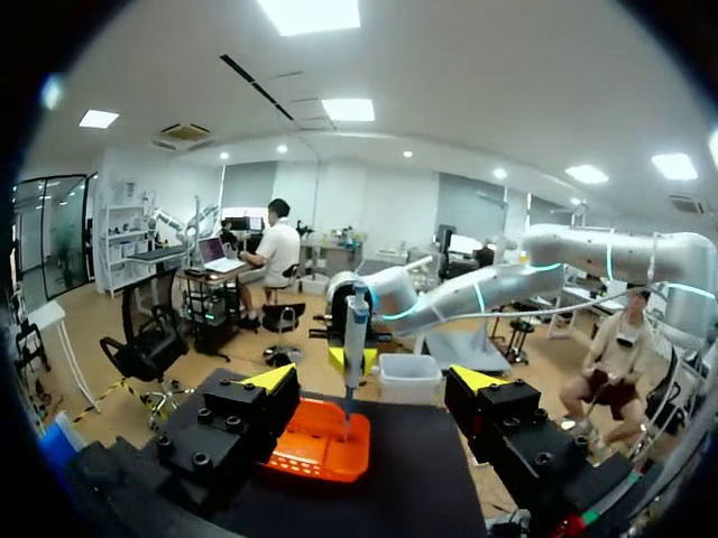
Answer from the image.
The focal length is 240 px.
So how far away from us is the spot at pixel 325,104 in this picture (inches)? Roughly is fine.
86in
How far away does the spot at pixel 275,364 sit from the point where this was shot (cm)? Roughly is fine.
184cm
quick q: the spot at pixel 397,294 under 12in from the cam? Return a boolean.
false
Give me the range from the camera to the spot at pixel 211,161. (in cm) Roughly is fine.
421cm
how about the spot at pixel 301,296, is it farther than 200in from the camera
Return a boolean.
false
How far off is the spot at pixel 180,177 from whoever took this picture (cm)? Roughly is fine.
352cm
